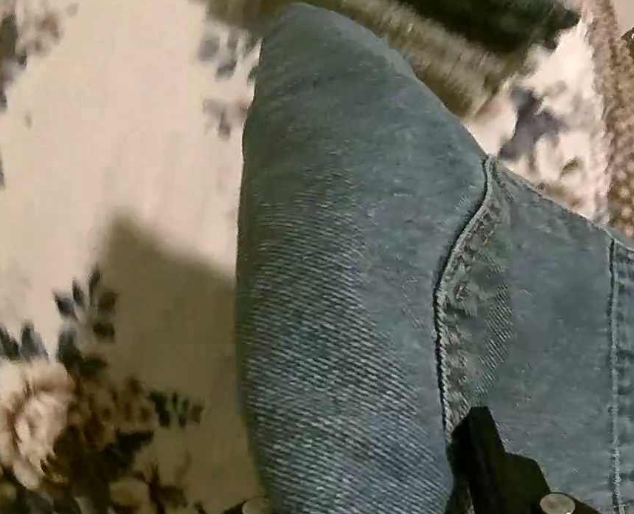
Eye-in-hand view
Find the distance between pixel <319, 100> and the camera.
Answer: about 136 mm
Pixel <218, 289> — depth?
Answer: about 316 mm
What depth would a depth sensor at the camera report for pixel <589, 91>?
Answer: about 552 mm
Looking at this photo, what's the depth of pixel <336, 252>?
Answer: about 107 mm
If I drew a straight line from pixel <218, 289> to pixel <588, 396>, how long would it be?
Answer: about 245 mm
